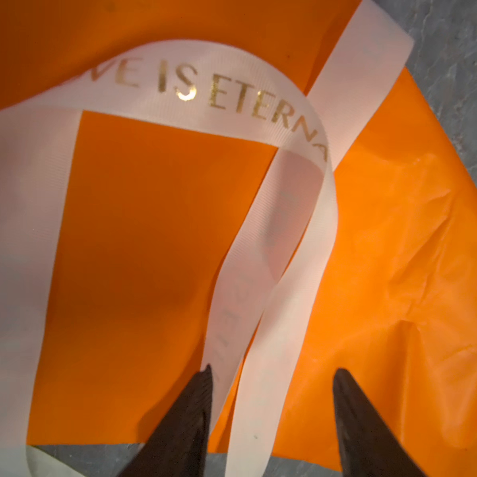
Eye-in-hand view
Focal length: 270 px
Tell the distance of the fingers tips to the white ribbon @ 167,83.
~10.2 cm.

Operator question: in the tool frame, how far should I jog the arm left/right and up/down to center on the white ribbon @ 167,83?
Left by 3.1 cm / up by 9.0 cm.

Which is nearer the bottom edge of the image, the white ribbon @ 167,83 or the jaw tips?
The jaw tips.

